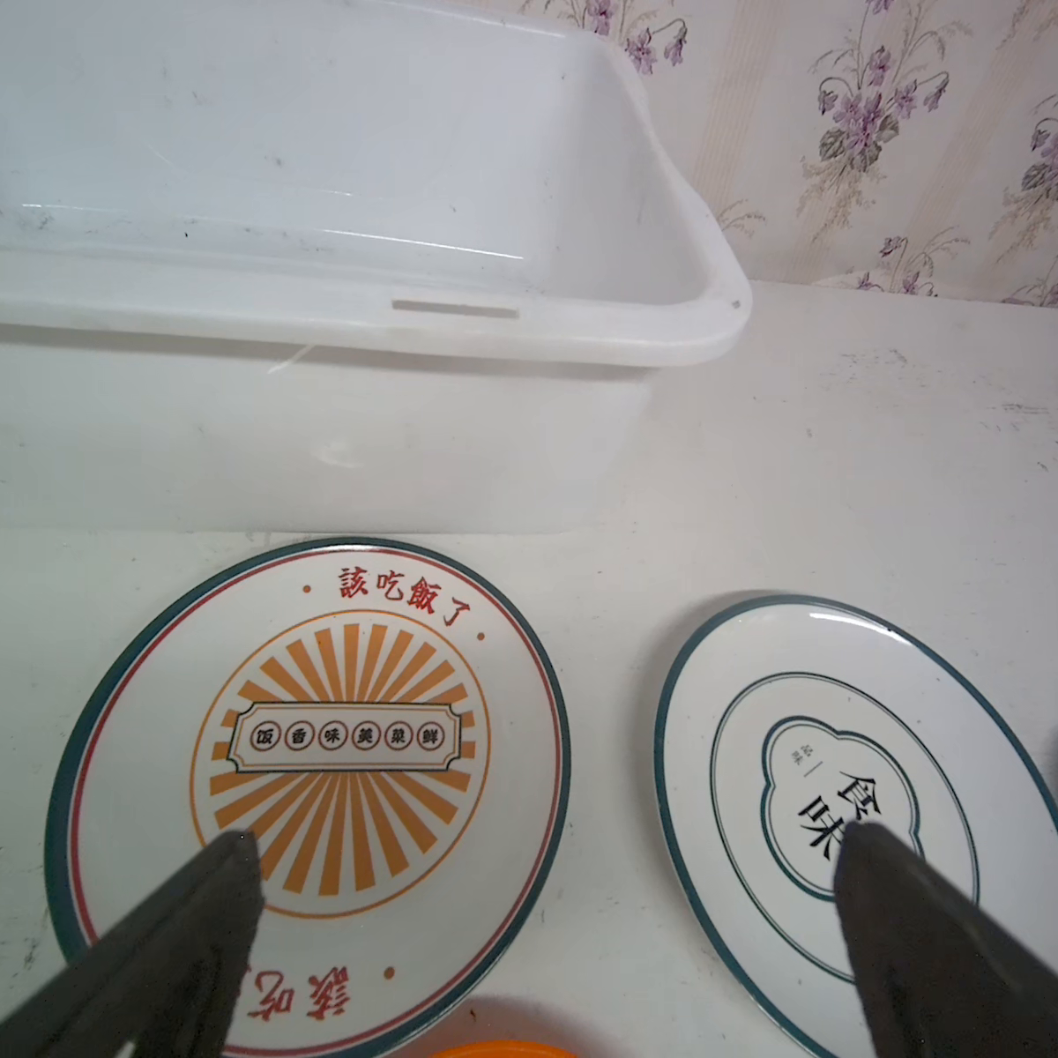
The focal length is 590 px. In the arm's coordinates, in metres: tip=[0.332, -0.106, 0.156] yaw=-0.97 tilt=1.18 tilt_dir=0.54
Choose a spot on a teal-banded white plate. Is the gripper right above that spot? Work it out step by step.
Teal-banded white plate: at (820, 721)
Where the gripper would land: (489, 971)
Gap right in the picture ≈ 0.151 m
Gap up in the picture ≈ 0.092 m
Picture right, in the arm's axes = (cos(yaw), sin(yaw)) = (cos(-0.97), sin(-0.97)) = (0.565, -0.825)
Picture up, in the arm's axes = (-sin(yaw), cos(yaw)) = (0.825, 0.565)
Move = gap right × picture right + gap up × picture up = 0.151 × (0.565, -0.825) + 0.092 × (0.825, 0.565) = (0.161, -0.073) m
New position = tip + move = (0.332, -0.106) + (0.161, -0.073) = (0.493, -0.179) m
Distance to move = √(0.161² + (-0.073)²) = 0.177 m
Lined up (within 0.02 m)? 0.177 ≥ 0.02, so no
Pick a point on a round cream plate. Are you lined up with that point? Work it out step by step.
Round cream plate: at (331, 707)
Where the gripper would land: (489, 971)
Gap right in the picture ≈ -0.068 m
Gap up in the picture ≈ 0.083 m
Picture right, in the arm's axes = (cos(yaw), sin(yaw)) = (cos(-0.97), sin(-0.97)) = (0.565, -0.825)
Picture up, in the arm's axes = (-sin(yaw), cos(yaw)) = (0.825, 0.565)
Move = gap right × picture right + gap up × picture up = -0.068 × (0.565, -0.825) + 0.083 × (0.825, 0.565) = (0.030, 0.103) m
New position = tip + move = (0.332, -0.106) + (0.030, 0.103) = (0.362, -0.003) m
Distance to move = √(0.030² + 0.103²) = 0.107 m
Lined up (within 0.02 m)? 0.107 ≥ 0.02, so no
